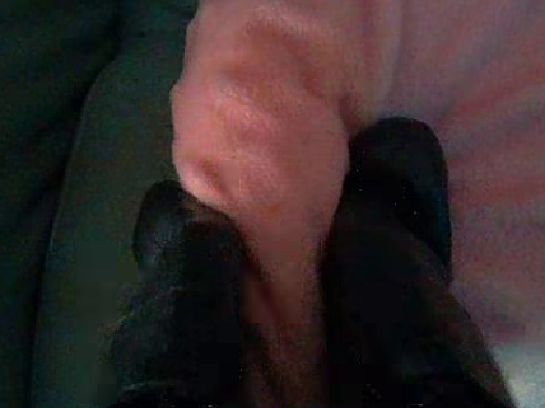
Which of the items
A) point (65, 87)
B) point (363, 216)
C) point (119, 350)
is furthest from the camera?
point (65, 87)

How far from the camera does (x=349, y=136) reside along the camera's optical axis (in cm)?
9.5

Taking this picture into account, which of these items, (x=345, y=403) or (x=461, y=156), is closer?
(x=345, y=403)

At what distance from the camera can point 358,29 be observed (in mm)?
97

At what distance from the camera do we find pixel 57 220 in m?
0.184

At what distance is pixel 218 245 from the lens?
0.243 ft

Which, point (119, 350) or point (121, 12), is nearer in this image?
point (119, 350)

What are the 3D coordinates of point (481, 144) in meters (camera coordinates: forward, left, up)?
(0.097, -0.038, 0.011)

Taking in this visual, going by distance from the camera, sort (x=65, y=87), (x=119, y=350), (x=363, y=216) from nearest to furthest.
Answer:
(x=119, y=350) < (x=363, y=216) < (x=65, y=87)

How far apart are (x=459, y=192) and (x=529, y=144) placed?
15mm

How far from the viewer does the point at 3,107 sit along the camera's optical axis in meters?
0.168

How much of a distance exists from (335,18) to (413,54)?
1.8 centimetres

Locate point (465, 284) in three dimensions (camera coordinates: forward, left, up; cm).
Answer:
(9.2, -3.3, -1.4)

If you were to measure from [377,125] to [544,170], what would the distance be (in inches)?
1.16

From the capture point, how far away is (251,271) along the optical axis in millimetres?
77

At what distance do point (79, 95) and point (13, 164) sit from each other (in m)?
0.044

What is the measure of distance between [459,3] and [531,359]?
0.065 m

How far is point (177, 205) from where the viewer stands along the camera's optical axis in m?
0.088

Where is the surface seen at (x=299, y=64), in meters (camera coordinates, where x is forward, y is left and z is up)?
(0.091, -0.005, 0.025)

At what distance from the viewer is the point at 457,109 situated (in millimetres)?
99

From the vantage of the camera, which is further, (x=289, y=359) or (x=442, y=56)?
(x=442, y=56)

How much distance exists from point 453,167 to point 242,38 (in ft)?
0.150

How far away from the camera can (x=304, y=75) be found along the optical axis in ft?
0.297
